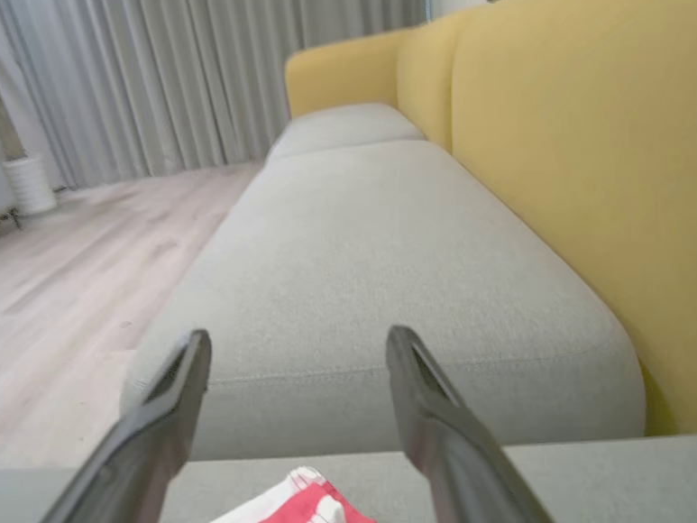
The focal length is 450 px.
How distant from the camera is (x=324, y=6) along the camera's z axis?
307.4 cm

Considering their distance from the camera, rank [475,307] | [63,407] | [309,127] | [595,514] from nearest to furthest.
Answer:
1. [595,514]
2. [475,307]
3. [63,407]
4. [309,127]

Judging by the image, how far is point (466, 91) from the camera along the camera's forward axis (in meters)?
1.17

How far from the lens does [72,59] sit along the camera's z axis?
10.148 feet

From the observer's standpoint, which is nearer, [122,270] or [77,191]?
[122,270]

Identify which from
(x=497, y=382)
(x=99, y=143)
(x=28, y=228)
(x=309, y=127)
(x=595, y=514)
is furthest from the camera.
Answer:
(x=99, y=143)

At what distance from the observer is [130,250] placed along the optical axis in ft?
6.10

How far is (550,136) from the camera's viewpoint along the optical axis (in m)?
0.71

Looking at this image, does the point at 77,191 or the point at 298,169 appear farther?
the point at 77,191

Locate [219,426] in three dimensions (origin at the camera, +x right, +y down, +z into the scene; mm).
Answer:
(-134, 172, 439)

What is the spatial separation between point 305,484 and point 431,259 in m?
0.38

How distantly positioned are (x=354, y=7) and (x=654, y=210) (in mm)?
3067

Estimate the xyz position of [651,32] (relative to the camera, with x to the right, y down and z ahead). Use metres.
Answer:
(0.298, -0.226, 0.491)

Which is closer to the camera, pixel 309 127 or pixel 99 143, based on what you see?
pixel 309 127

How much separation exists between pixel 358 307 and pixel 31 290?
165.8 centimetres

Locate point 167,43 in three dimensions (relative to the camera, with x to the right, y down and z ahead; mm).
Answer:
(-1260, -1514, 3100)

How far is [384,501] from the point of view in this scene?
251mm

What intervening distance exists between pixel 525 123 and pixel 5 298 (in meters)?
1.80

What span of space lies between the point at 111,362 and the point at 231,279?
2.307 feet

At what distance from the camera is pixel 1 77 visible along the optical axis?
2.91 m

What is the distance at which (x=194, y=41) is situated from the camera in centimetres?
310.7

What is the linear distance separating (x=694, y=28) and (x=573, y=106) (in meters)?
0.21

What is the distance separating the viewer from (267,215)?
0.83 metres
